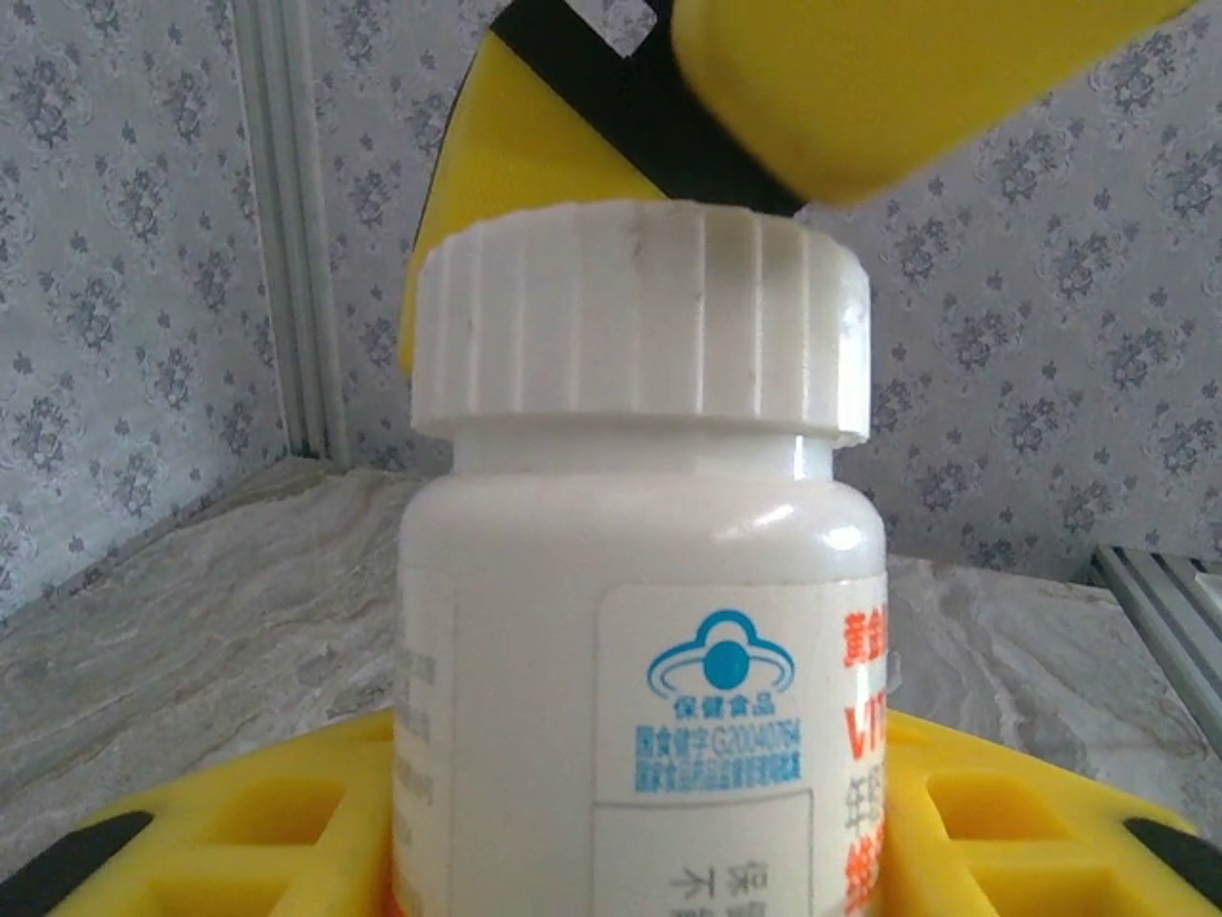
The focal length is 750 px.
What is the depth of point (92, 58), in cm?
47.8
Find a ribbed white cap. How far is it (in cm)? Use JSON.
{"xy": [673, 310], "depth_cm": 5.1}
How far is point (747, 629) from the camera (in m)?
0.050
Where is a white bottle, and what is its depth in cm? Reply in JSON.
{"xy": [642, 574], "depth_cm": 4.9}
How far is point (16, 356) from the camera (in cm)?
45.6
